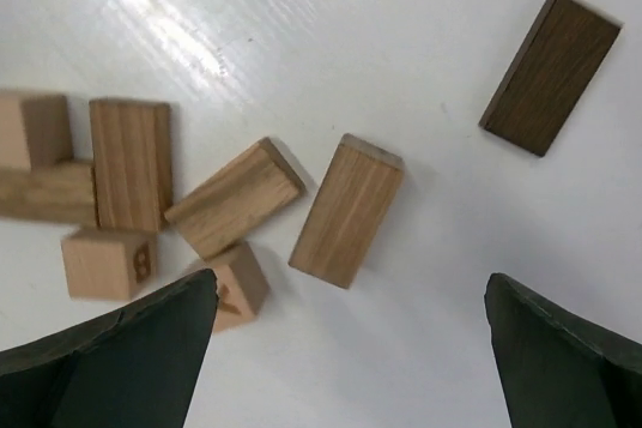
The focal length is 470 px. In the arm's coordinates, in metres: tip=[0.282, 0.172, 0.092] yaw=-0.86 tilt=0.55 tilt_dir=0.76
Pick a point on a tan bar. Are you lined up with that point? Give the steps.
Tan bar: at (346, 211)
Where the gripper would land: (359, 226)
Offset right in the image ~ -0.005 m
Offset up in the image ~ 0.006 m
Image right, in the arm's axes = (cos(yaw), sin(yaw)) = (cos(-0.86), sin(-0.86)) = (0.652, -0.758)
Image up, in the arm's axes = (-sin(yaw), cos(yaw)) = (0.758, 0.652)
Move = offset right * image right + offset up * image up = -0.005 * (0.652, -0.758) + 0.006 * (0.758, 0.652) = (0.001, 0.008) m
New position = tip + move = (0.282, 0.172) + (0.001, 0.008) = (0.283, 0.180) m
Length of the move = sqrt(0.001**2 + 0.008**2) = 0.008 m
Lined up (within 0.02 m)? 0.008 < 0.02, so yes
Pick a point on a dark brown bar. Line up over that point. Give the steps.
Dark brown bar: at (551, 72)
Where the gripper would land: (359, 226)
Offset right in the image ~ 0.077 m
Offset up in the image ~ 0.062 m
Image right, in the arm's axes = (cos(yaw), sin(yaw)) = (cos(-0.86), sin(-0.86)) = (0.652, -0.758)
Image up, in the arm's axes = (-sin(yaw), cos(yaw)) = (0.758, 0.652)
Move = offset right * image right + offset up * image up = 0.077 * (0.652, -0.758) + 0.062 * (0.758, 0.652) = (0.097, -0.018) m
New position = tip + move = (0.282, 0.172) + (0.097, -0.018) = (0.379, 0.154) m
Length of the move = sqrt(0.097**2 + (-0.018)**2) = 0.099 m
Lined up already (within 0.02 m)? 0.099 >= 0.02, so no
